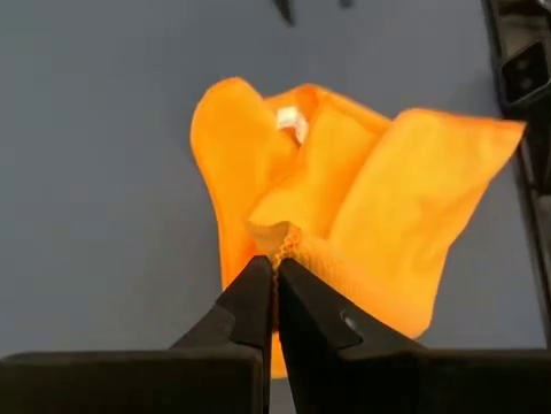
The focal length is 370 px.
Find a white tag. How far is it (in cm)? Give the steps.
Position in the image: (289, 119)
Endpoints: (277, 111), (307, 131)
Size in the image = √((307 - 277)² + (131 - 111)²) = 36 px
Physical size ≈ 2.9 cm
Distance = focal length × physical size / size in the image = 370 × 2.9 / 36 = 29.8 cm
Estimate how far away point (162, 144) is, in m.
0.305
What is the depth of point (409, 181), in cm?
27.0
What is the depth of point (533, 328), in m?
0.297
